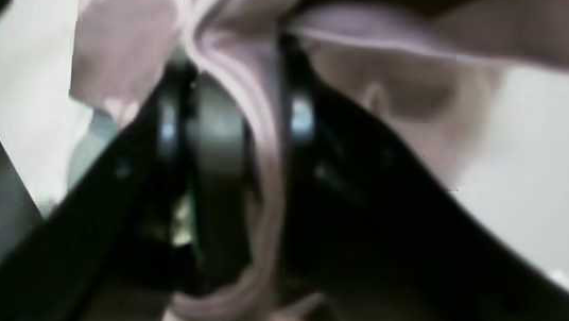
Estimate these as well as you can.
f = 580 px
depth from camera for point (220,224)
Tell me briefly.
Around 95 millimeters.
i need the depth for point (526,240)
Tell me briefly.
Maybe 188 millimeters.
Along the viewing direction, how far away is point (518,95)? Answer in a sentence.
It's 190 millimeters away.
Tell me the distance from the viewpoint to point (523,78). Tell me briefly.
189 millimeters.
